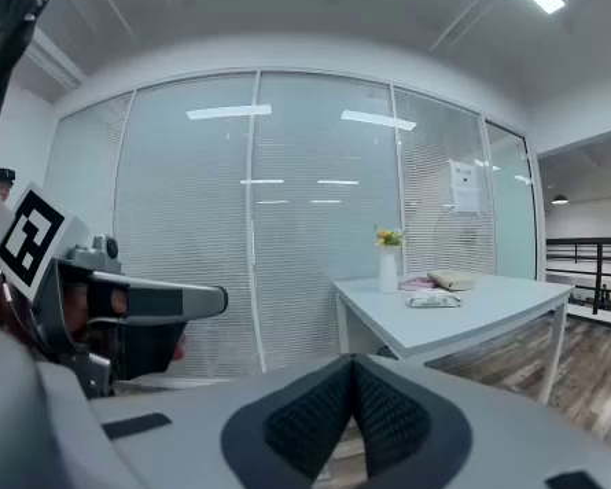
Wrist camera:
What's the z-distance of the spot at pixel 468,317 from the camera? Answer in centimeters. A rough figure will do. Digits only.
48
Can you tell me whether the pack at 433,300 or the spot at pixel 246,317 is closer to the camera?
pack at 433,300
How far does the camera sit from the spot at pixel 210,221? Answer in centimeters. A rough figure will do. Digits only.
141
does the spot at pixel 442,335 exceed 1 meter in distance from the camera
No.
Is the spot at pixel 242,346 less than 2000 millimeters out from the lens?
Yes.
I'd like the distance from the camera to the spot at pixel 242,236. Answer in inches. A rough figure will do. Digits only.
56
